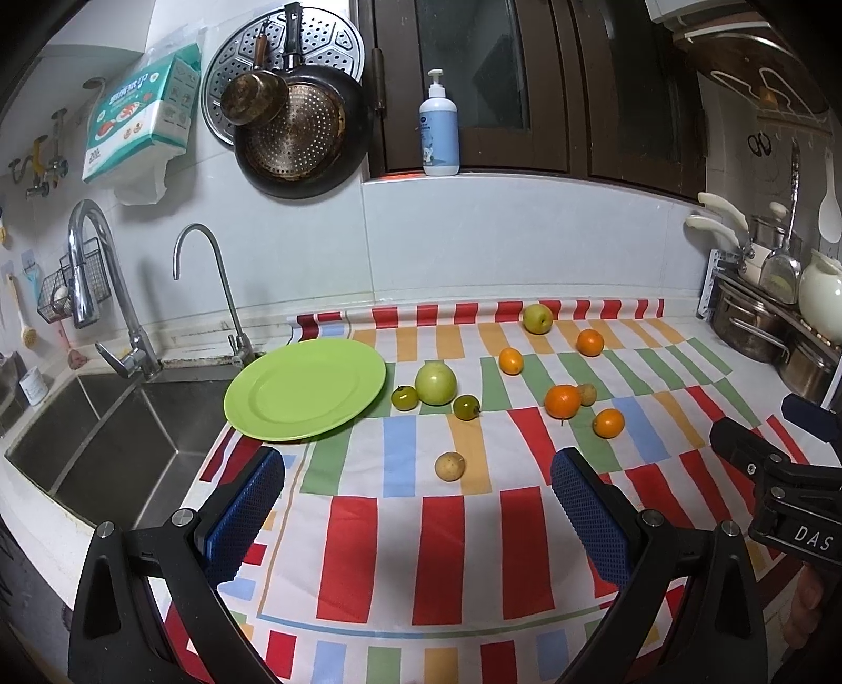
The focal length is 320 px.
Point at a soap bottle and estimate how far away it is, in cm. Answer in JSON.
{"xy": [438, 132], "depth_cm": 40.9}
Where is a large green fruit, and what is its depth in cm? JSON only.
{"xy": [435, 383], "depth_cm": 35.7}
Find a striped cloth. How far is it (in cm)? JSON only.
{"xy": [437, 532], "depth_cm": 23.4}
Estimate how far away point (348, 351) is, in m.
0.46
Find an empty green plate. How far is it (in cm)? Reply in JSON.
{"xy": [306, 387], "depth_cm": 41.2}
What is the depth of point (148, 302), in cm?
53.6
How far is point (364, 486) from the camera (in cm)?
27.8
